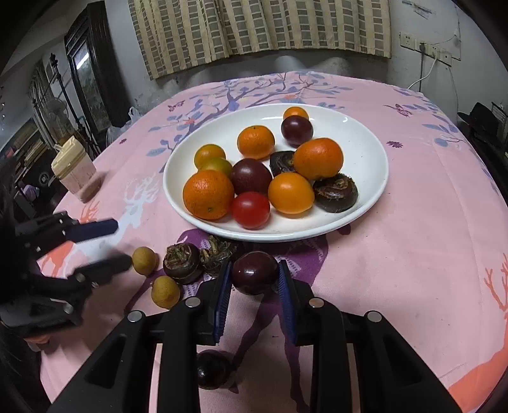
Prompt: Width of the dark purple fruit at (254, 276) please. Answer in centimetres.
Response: 2.8 cm

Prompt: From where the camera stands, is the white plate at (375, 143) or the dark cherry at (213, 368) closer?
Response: the dark cherry

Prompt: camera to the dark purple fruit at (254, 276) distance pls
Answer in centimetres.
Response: 10.8 cm

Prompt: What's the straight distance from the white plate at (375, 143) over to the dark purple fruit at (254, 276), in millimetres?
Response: 201 mm

